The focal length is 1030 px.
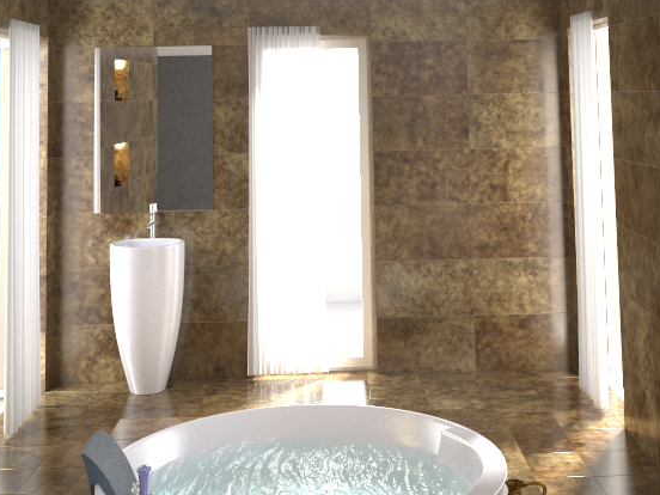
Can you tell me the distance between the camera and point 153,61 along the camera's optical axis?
6749 millimetres

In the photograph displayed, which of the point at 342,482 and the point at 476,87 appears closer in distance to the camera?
the point at 342,482

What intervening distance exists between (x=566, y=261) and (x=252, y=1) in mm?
2671

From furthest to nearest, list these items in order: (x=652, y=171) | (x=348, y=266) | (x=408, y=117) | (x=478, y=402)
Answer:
1. (x=348, y=266)
2. (x=408, y=117)
3. (x=478, y=402)
4. (x=652, y=171)

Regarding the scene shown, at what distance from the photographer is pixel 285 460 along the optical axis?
17.2 feet

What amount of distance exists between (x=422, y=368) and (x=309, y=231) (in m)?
1.15

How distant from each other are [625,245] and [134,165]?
3165 millimetres

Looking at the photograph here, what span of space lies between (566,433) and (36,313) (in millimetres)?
3087

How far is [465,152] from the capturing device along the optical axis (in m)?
6.82

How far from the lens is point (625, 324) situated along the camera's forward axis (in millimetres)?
5638

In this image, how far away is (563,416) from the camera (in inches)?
239

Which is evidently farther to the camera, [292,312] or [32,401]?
[292,312]

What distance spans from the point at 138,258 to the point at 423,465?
2.28 metres

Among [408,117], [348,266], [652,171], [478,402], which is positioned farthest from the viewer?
[348,266]

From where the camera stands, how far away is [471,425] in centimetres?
556

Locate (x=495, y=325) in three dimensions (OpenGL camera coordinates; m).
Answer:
(1.08, -0.49, -6.98)

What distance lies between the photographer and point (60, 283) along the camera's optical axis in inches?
274

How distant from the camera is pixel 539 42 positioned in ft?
22.0

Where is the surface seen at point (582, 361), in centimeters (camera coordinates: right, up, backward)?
(151, -66, -643)

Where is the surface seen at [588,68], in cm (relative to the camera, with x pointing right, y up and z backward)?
(150, 101, -588)

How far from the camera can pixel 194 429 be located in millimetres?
5452

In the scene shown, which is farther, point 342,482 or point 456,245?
point 456,245

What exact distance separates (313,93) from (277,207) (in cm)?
77
